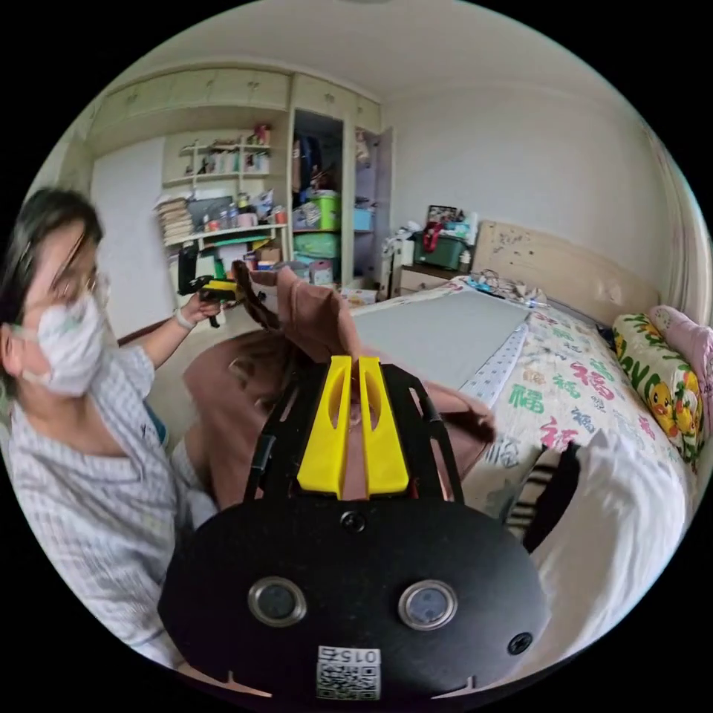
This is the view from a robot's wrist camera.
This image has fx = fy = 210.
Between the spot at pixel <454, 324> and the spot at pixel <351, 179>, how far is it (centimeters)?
241.9 cm
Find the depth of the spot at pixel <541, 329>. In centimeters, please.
About 85.7 cm.
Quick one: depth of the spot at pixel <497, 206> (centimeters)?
The depth is 149.1 cm.
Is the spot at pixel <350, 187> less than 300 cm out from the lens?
yes
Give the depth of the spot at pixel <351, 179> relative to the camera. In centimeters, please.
Around 198.6 cm.
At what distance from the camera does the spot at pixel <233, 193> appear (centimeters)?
169.0 cm from the camera.
